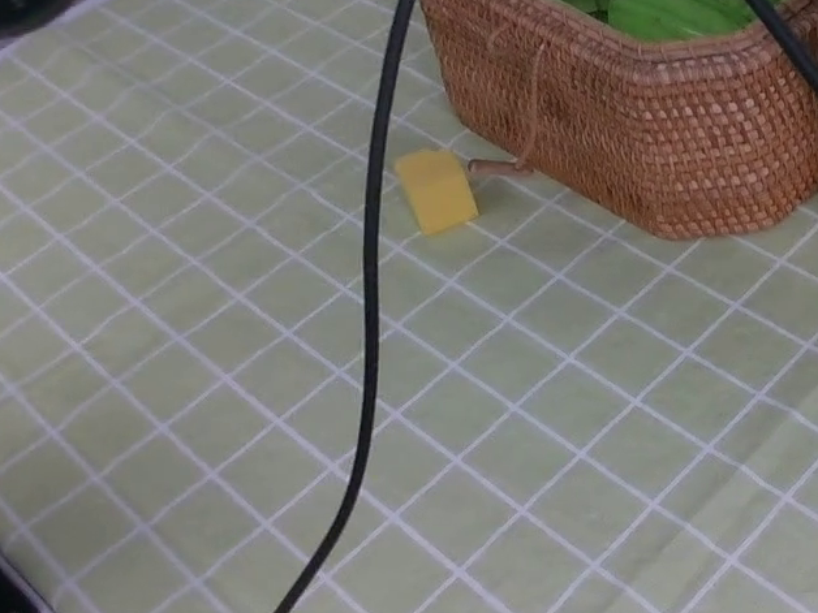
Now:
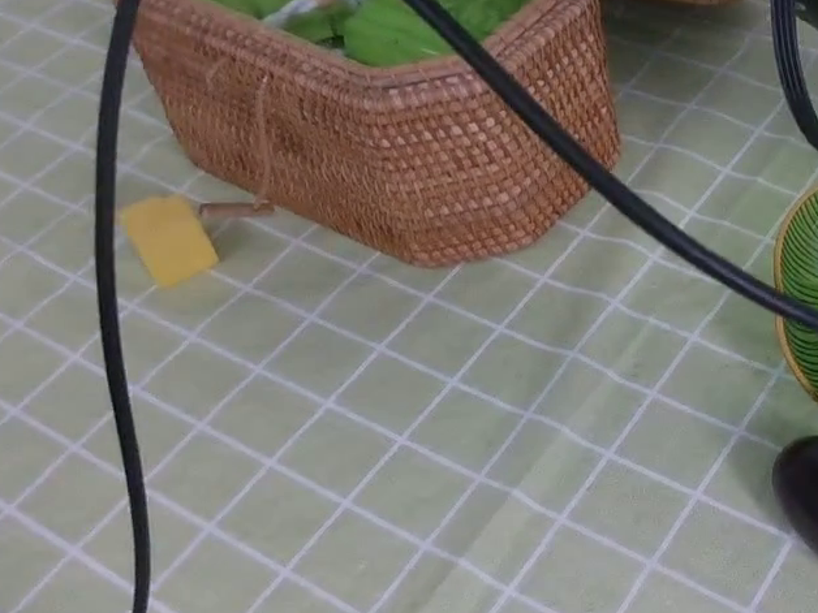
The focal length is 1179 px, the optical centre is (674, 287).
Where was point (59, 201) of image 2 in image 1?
[337, 145]
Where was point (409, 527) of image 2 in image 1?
[639, 485]
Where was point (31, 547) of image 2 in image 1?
[295, 458]
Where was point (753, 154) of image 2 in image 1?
out of view
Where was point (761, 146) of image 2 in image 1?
out of view
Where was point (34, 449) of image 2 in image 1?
[303, 370]
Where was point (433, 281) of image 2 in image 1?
[673, 253]
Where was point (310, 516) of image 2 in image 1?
[548, 461]
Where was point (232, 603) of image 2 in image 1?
[471, 534]
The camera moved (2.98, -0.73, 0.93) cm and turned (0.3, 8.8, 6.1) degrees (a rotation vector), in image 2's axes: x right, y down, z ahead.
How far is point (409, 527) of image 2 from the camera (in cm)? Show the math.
Match in image 1: (639, 485)
Lens distortion: small
Without the rotation = (639, 485) rotated by (-0.3, -8.8, -6.1) degrees = (478, 507)
Disparity in x = 478 - 409 = 69 px
Pixels from centre = 478 - 674 = -196 px
Depth = (focal length × move right - pixels from centre × move ahead) / disparity = (1179 × 2.98 - (-196) × 0.93) / 69 = (3513.42 - (-182.28)) / 69 = 3695.7 / 69 = 53.6 cm
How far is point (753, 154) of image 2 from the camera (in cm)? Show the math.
Match in image 1: out of view, so can't triangulate
Depth ≈ 70.3 cm
